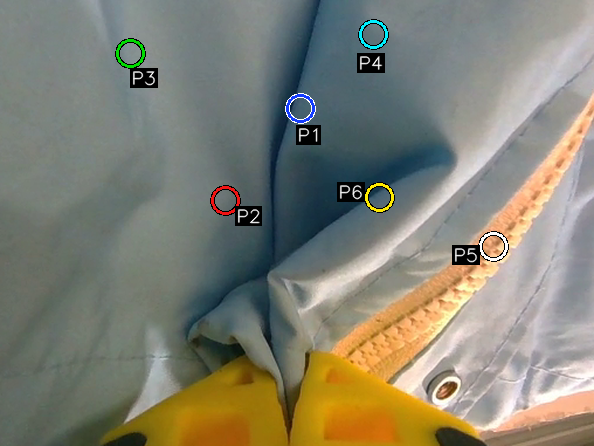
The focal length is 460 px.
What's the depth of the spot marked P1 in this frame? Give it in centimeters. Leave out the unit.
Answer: 9.7
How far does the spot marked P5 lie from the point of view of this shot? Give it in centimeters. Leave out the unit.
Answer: 12.7
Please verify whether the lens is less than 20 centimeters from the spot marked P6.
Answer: yes
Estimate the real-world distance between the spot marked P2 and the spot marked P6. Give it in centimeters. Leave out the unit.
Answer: 3.3
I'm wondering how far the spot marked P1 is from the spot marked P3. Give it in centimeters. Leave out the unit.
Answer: 3.6
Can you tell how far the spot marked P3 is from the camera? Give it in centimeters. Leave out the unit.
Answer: 7.9
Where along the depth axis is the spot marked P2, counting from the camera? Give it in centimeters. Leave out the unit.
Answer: 9.6
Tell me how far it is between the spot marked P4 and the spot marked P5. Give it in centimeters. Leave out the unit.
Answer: 6.7
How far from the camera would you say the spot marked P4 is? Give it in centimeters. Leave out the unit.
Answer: 9.5
